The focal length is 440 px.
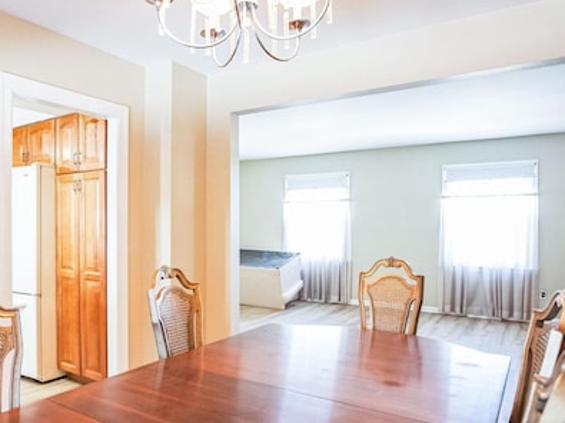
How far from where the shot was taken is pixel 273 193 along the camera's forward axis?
8.08 metres

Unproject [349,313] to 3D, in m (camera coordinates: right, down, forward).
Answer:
(0.95, 1.50, 6.65)

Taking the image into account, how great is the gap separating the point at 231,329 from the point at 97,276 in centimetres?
112

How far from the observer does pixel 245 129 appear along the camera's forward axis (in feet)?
18.1

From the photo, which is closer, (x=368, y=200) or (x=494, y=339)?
(x=494, y=339)

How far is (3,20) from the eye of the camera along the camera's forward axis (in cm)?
231

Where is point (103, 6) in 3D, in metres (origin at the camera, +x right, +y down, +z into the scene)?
(-0.97, -1.12, 2.32)

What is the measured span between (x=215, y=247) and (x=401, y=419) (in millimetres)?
2388

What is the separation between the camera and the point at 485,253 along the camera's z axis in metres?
6.56

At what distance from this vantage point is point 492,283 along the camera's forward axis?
21.3 ft

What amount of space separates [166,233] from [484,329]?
178 inches

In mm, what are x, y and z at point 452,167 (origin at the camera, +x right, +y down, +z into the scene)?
(2399, -623, 6767)

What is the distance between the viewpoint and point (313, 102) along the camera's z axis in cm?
321

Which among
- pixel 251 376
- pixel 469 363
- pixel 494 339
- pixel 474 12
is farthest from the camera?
pixel 494 339

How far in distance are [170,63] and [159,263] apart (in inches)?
58.2

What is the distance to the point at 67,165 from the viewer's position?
349cm

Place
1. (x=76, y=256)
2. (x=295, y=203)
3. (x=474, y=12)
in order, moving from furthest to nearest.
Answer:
(x=295, y=203) > (x=76, y=256) > (x=474, y=12)

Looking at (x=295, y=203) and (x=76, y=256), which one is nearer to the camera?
(x=76, y=256)

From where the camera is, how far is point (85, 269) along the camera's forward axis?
337 centimetres

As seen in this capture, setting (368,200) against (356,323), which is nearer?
(356,323)

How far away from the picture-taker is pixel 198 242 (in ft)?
11.4

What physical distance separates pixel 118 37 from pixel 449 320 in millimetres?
5567

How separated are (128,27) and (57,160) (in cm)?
155
